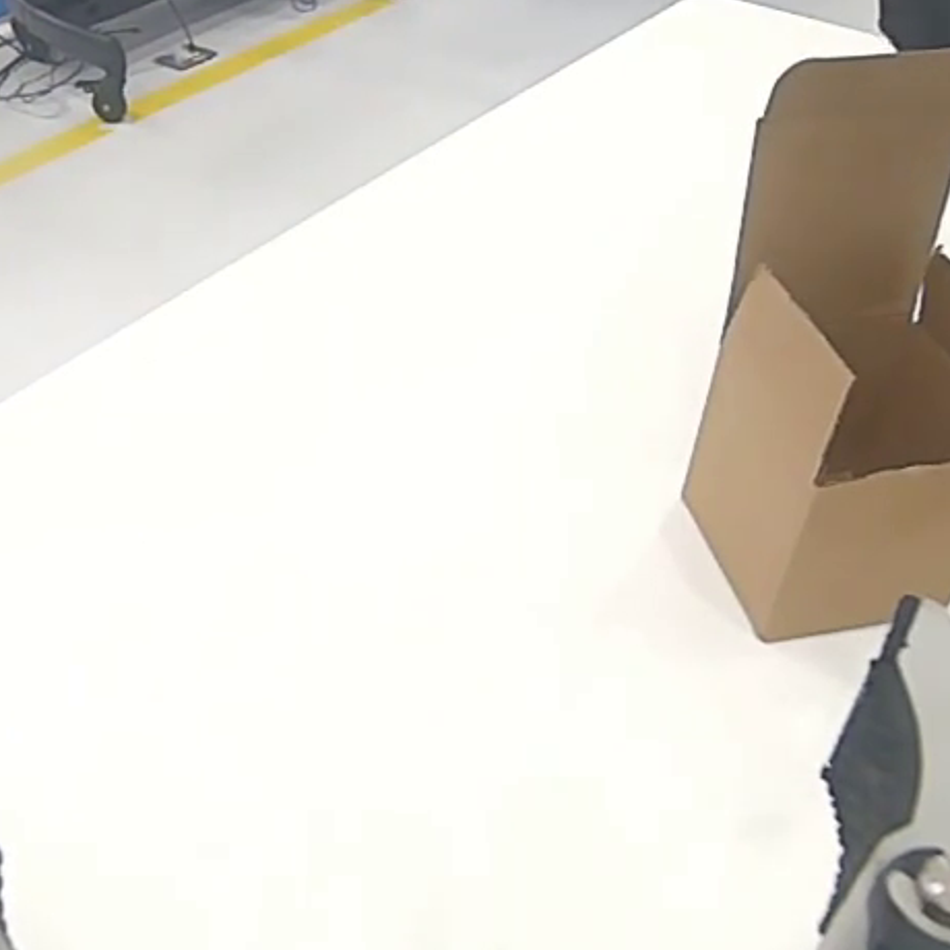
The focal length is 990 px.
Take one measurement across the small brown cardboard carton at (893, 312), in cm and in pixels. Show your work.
Actual size ≈ 19.7 cm
Edge pixels: (829, 628), (947, 52)
Size in the image = sqrt((947 - 829)^2 + (628 - 52)^2) = 588 px
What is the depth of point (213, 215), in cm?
186.2
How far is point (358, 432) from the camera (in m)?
0.459
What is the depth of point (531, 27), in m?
2.422
